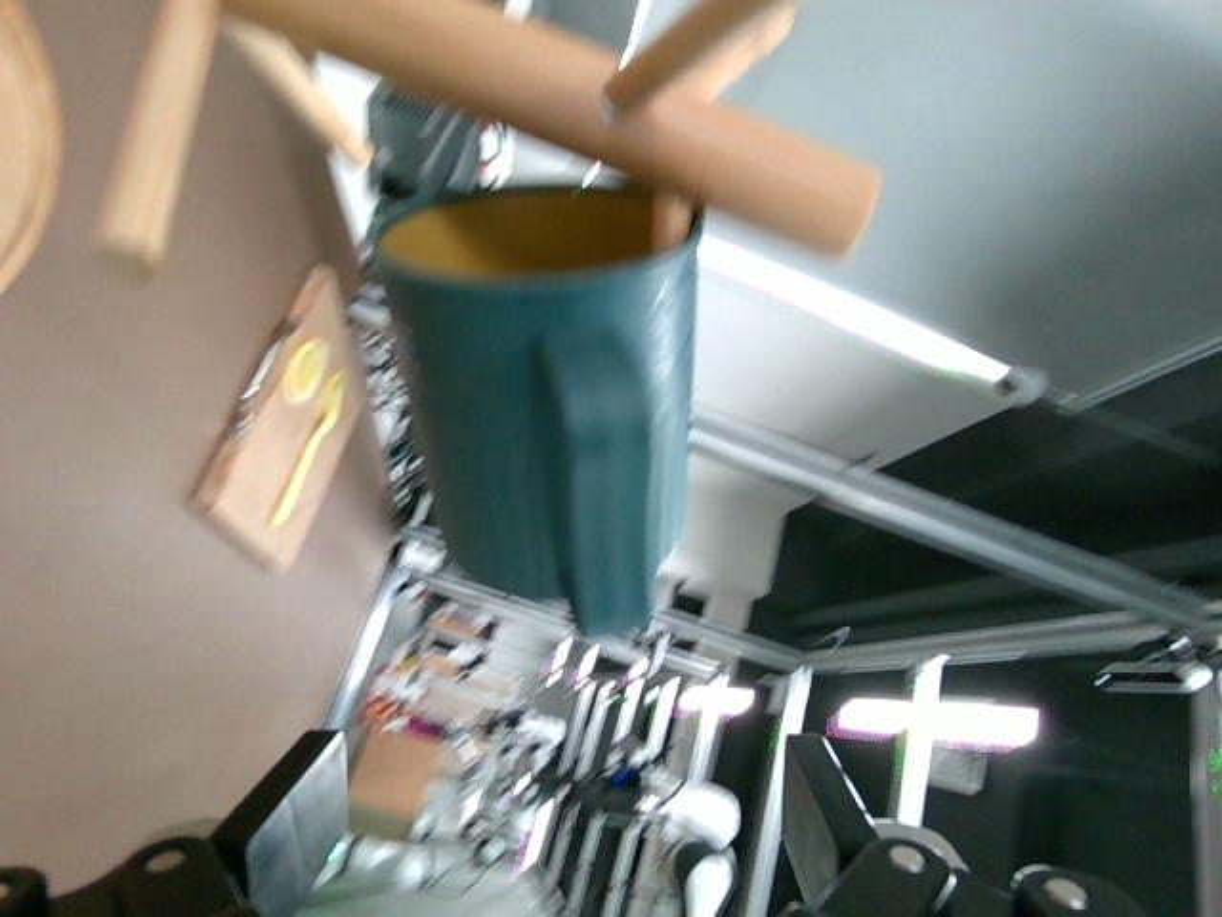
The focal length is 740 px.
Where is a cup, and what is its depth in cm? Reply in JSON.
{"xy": [543, 402], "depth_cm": 17.0}
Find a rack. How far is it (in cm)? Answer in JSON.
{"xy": [575, 85], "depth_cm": 16.4}
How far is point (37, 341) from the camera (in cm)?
34.6
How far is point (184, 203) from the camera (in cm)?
42.7
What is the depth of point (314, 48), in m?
0.17
